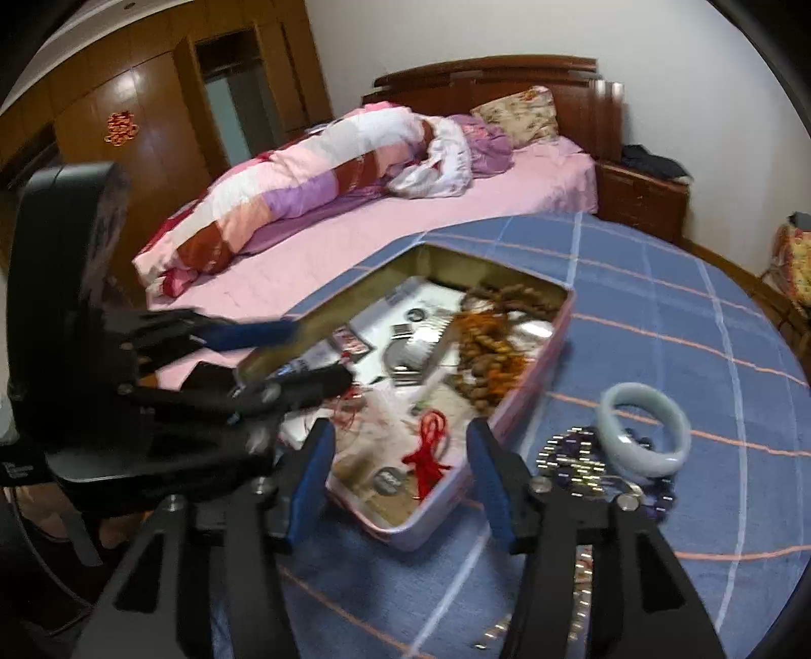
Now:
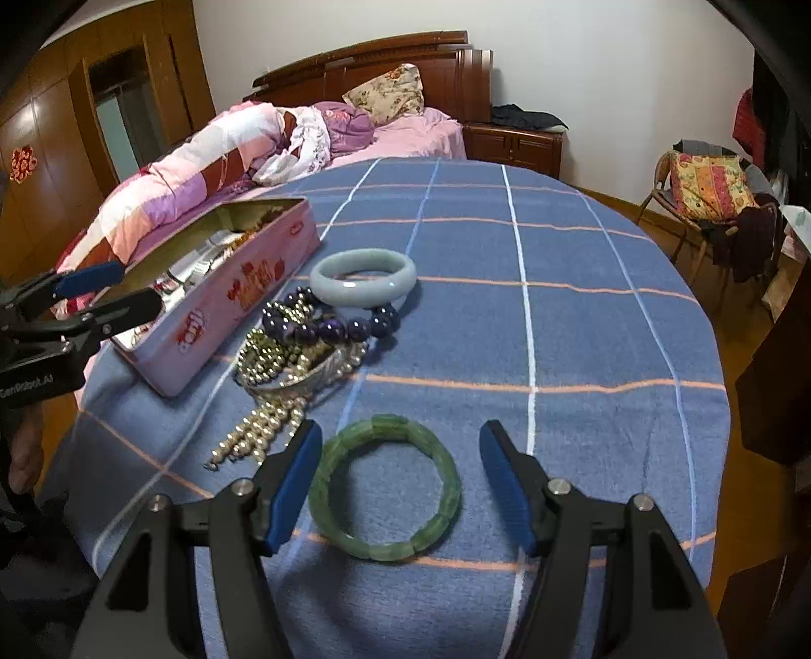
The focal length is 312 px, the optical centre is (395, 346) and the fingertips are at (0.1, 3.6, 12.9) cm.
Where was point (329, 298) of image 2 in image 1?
[621, 458]
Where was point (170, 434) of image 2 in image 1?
[410, 603]
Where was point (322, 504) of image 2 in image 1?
out of view
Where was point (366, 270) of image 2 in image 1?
[630, 405]
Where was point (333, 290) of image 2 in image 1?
[627, 449]
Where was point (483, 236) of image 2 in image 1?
[712, 373]
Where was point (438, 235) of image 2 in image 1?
[677, 363]
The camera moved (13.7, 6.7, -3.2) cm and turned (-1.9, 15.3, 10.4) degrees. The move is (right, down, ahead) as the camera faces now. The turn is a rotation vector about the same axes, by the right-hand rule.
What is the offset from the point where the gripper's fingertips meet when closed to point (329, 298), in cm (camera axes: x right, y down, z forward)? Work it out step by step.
Same point in image 1: (621, 458)
Lens distortion: too large to triangulate
Depth ≈ 18.4 cm
Right of the camera = (x - centre x) × depth / focal length = (329 - 395) × 18.4 / 312 = -3.9 cm
Down from the camera = (y - centre y) × depth / focal length = (298 - 346) × 18.4 / 312 = -2.8 cm
From the fingertips = (right, down, depth) - fingertips = (-3.9, -2.8, 18.4) - (0.1, 3.6, 12.9) = (-4.0, -6.4, 5.5) cm
Between the fingers? no
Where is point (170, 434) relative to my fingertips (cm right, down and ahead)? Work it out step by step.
Same point in image 1: (410, 603)
Lens distortion: too large to triangulate
Depth ≈ 15.0 cm
Right of the camera ≈ -13.9 cm
Down from the camera ≈ 5.4 cm
From the fingertips = (right, down, depth) - fingertips = (-13.9, 5.4, 15.0) - (0.1, 3.6, 12.9) = (-14.0, 1.8, 2.1) cm
Between the fingers? no
